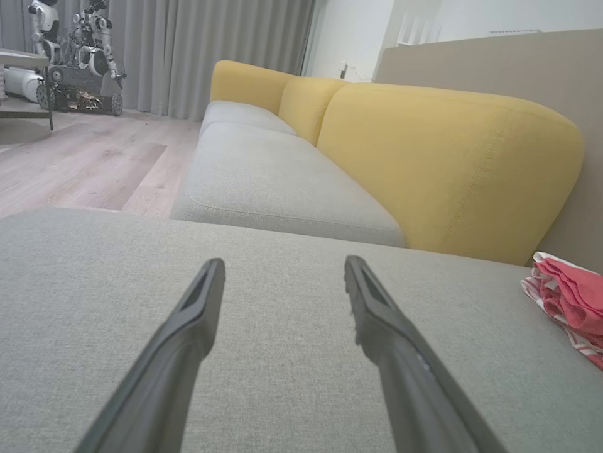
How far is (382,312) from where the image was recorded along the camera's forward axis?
0.080 metres

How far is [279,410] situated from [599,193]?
0.890 m

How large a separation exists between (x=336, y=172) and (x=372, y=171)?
0.127 meters

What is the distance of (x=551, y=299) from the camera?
1.422 ft

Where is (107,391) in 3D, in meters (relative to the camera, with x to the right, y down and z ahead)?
(-0.136, 0.115, 0.198)

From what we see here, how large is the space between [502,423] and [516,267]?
0.477 meters

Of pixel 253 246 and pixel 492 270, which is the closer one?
pixel 253 246

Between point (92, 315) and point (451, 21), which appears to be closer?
point (92, 315)

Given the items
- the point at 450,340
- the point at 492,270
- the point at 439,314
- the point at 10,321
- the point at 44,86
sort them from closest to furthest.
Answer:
the point at 10,321 < the point at 450,340 < the point at 439,314 < the point at 492,270 < the point at 44,86

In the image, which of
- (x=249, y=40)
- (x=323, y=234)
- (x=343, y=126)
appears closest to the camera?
(x=323, y=234)

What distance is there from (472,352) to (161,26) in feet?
12.597

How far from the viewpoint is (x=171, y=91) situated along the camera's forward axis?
3.331 meters

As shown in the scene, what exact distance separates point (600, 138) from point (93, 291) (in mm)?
1045

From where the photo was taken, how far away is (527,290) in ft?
1.601

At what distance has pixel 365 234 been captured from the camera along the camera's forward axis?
729 mm

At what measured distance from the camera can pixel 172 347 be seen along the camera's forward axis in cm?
6.7

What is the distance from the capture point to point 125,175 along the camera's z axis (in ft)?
5.035

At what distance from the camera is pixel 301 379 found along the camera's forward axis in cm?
24.5

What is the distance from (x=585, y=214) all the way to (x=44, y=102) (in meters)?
3.452

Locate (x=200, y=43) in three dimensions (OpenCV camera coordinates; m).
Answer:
(-1.062, -1.926, 3.219)

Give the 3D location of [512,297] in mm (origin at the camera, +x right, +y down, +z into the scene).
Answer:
(313, 105, 463)

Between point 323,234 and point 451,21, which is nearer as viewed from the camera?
point 323,234

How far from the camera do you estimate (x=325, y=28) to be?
112.66 inches
